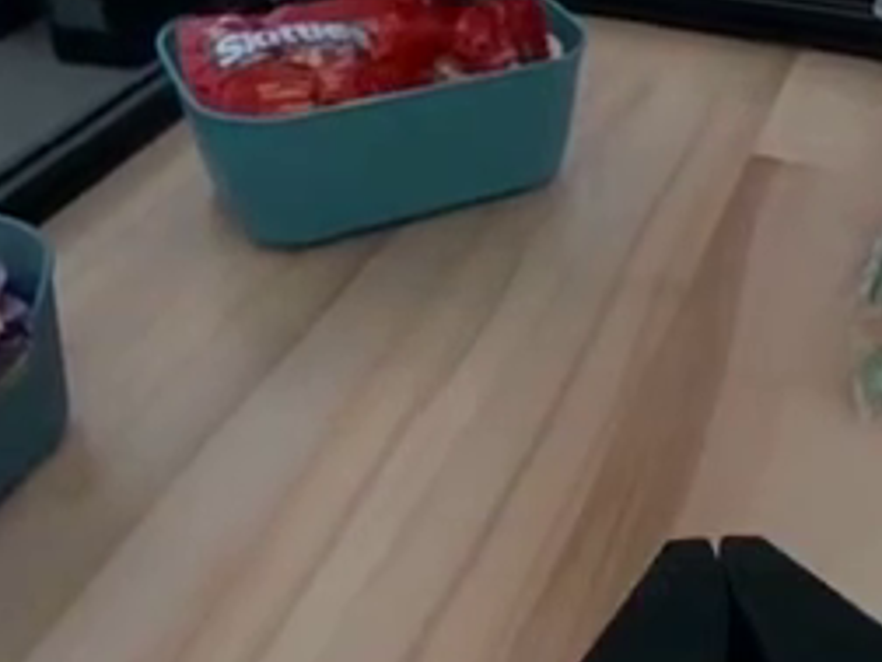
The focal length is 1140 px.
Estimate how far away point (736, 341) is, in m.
0.394
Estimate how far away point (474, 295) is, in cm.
41.1
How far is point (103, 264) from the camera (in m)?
0.420
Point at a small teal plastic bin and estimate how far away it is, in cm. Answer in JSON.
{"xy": [351, 169], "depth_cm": 41.4}
